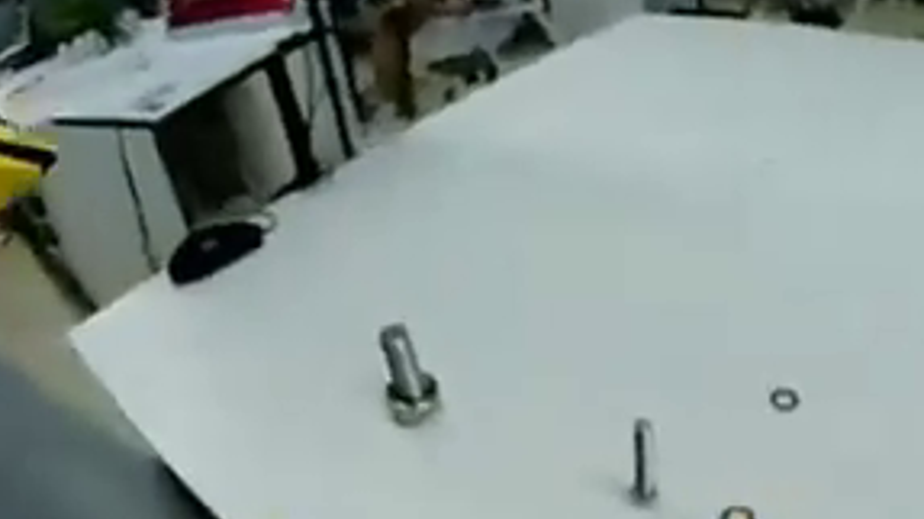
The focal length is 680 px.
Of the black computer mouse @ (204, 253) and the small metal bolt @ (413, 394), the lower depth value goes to the small metal bolt.
